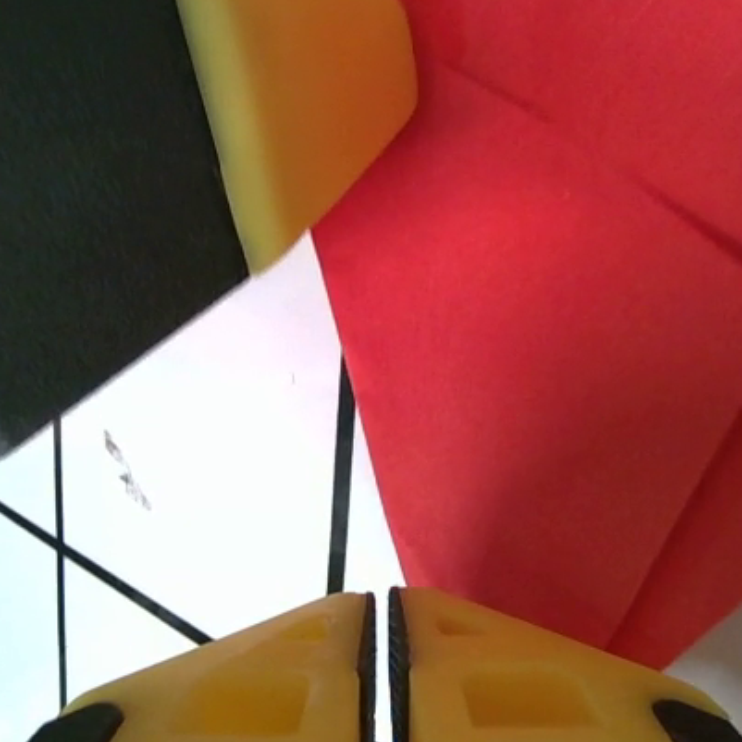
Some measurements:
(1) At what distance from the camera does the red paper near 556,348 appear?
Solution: Its depth is about 9.9 centimeters.
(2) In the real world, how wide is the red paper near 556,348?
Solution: Maybe 6.4 centimeters.
